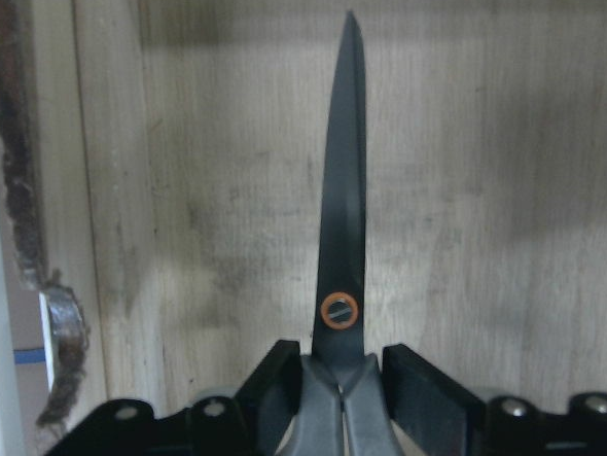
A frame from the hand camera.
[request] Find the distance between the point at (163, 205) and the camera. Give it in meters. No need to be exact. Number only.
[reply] 0.19
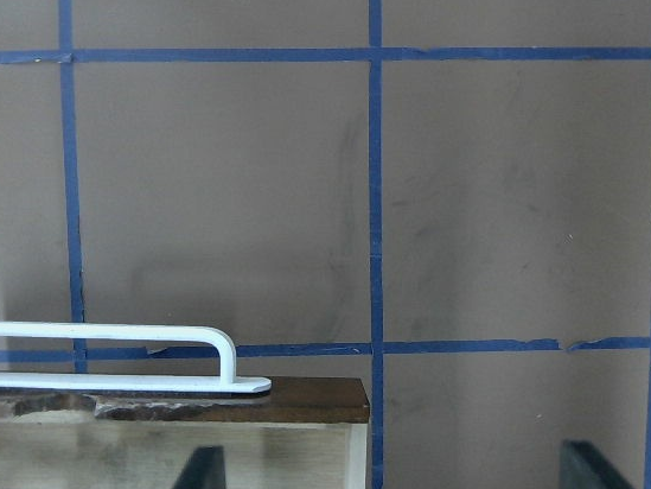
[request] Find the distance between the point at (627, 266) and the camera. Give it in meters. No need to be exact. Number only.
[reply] 0.45
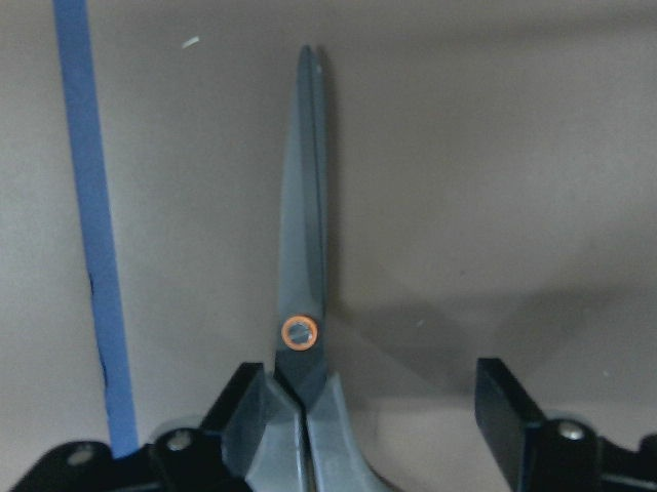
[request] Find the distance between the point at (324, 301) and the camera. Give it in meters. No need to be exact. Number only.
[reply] 0.15
